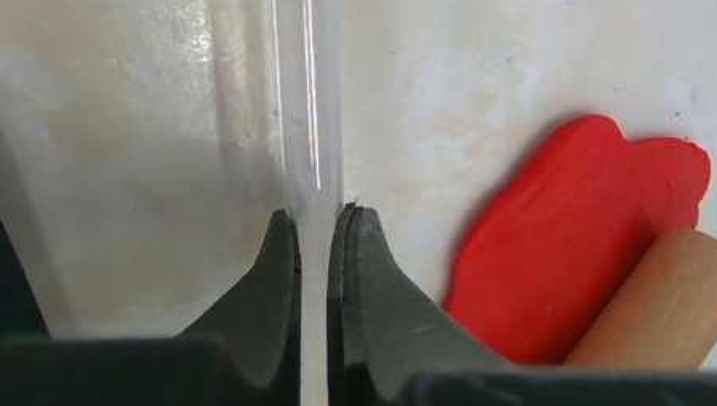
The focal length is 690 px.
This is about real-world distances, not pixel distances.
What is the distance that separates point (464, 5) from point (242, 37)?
0.06 meters

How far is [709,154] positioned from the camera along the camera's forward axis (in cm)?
25.5

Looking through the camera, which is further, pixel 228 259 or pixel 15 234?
pixel 228 259

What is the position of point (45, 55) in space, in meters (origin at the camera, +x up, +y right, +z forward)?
(0.027, -0.056, 0.120)

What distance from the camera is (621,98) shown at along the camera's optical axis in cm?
21.7

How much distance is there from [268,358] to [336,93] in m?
0.09

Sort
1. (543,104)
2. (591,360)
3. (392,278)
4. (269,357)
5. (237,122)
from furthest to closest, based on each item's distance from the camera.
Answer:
(591,360) > (543,104) > (237,122) > (392,278) > (269,357)

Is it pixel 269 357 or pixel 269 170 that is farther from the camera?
pixel 269 170

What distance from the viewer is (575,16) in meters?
0.19

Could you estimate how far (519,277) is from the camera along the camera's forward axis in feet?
0.68

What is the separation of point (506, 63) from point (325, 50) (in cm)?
5.7

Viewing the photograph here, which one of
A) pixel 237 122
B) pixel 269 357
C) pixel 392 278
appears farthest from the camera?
pixel 237 122

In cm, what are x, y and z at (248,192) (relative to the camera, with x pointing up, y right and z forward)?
(0.3, -2.4, 15.2)

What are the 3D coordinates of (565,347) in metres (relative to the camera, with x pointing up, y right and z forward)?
(-0.045, 0.065, 0.226)

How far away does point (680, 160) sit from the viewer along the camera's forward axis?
9.29 inches

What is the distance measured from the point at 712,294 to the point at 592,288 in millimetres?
35

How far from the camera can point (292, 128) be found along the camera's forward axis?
0.15 m

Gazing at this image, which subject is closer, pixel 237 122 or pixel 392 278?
pixel 392 278

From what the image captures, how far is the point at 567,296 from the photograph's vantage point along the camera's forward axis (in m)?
0.22

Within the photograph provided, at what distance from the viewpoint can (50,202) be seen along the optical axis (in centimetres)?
12.9

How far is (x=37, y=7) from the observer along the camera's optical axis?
4.60 inches

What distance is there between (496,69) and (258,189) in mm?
74

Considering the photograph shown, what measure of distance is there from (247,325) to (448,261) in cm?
11.3
